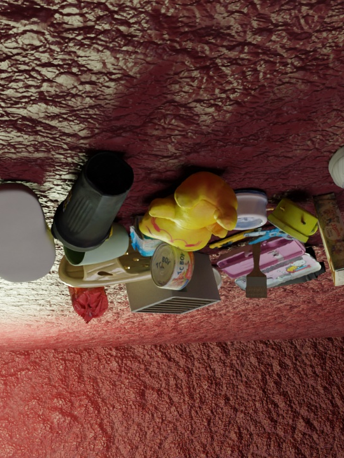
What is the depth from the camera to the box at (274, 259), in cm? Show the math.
Edge pixels: (220, 270), (313, 254)
Real span across the line of sight: about 21.8 cm
Span in pixels = sqrt((313 - 220)^2 + (270 - 254)^2) = 94 px
Focal length: about 580 px
Depth = focal length * real span / span in pixels = 580 * 21.8 / 94 = 134.5 cm
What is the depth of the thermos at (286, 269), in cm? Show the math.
Edge pixels: (241, 289), (315, 255)
Real span across the line of sight: about 19.9 cm
Span in pixels = sqrt((315 - 241)^2 + (289 - 255)^2) = 81 px
Depth = focal length * real span / span in pixels = 580 * 19.9 / 81 = 142.5 cm
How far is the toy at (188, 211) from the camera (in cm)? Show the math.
Edge pixels: (148, 236), (228, 183)
Real span across the line of sight: about 15.8 cm
Span in pixels = sqrt((228 - 148)^2 + (236 - 183)^2) = 96 px
Depth = focal length * real span / span in pixels = 580 * 15.8 / 96 = 95.5 cm
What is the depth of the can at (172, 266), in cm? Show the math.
Edge pixels: (172, 245), (172, 290)
Real span across the line of sight: about 8.1 cm
Span in pixels = 290 - 245 = 45 px
Depth = focal length * real span / span in pixels = 580 * 8.1 / 45 = 104.4 cm
